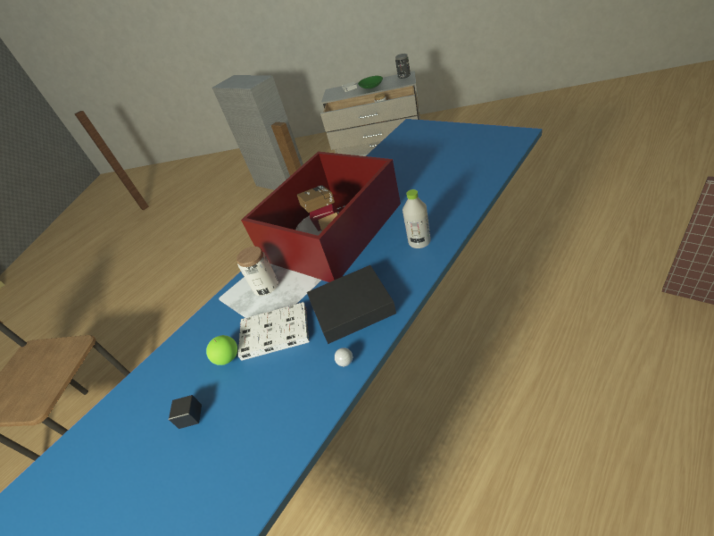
Query: What's the range from the camera to the jar at 257,271?
Result: 1135 millimetres.
Query: From the camera, how far is the box at 351,304?
Result: 1036 millimetres.
Query: Which is the closer of the two, the spot at pixel 286,213 or the ball at 343,356?
Result: The ball at 343,356.
Query: how far away is the book at 273,331 from the camera in this shot
Result: 1065 millimetres.
Query: What depth does the camera see the spot at pixel 354,240 at?
Result: 1201 millimetres.
Query: Depth check: which is nearer the camera, the spot at pixel 278,347 or the spot at pixel 555,432?
Result: The spot at pixel 278,347.
Query: What distance is the spot at pixel 345,224 from the camera at?
Result: 1143 millimetres.
Query: As seen in the photo, which lies farther from the camera: the spot at pixel 649,527 or the spot at pixel 560,288?
Result: The spot at pixel 560,288.
